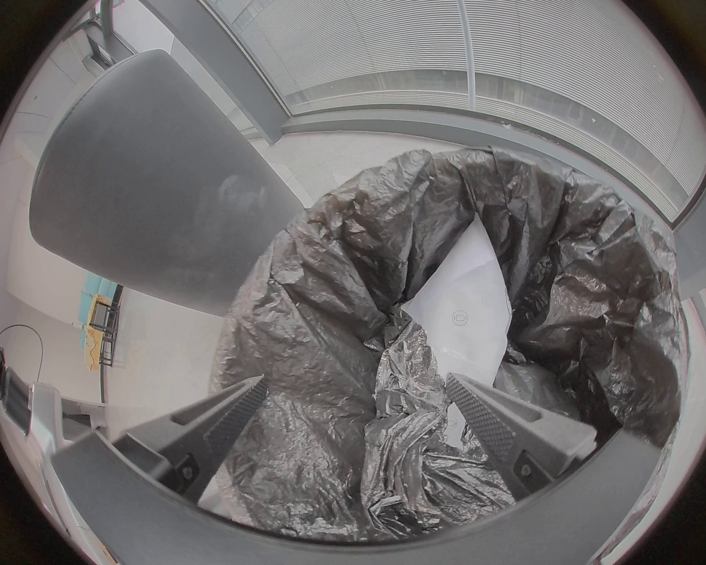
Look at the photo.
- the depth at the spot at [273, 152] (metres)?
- approximately 0.654 meters
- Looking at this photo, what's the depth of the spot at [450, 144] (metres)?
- approximately 0.343 meters
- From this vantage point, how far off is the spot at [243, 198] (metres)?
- approximately 0.216 meters
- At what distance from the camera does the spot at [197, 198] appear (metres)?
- approximately 0.165 meters
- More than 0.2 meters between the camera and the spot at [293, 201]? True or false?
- true
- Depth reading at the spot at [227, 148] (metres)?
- approximately 0.181 meters
